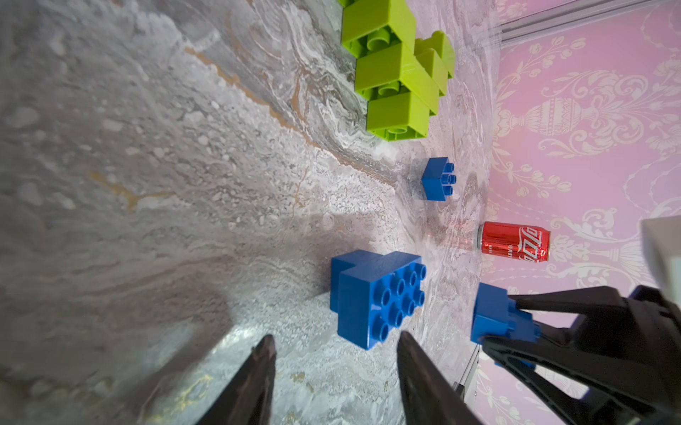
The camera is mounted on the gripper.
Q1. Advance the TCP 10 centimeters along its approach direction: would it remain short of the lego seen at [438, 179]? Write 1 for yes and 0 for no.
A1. 1

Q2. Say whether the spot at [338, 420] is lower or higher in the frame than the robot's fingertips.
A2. lower

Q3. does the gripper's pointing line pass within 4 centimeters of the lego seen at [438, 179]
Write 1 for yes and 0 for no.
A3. 0

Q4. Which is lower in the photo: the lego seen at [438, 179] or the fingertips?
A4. the fingertips

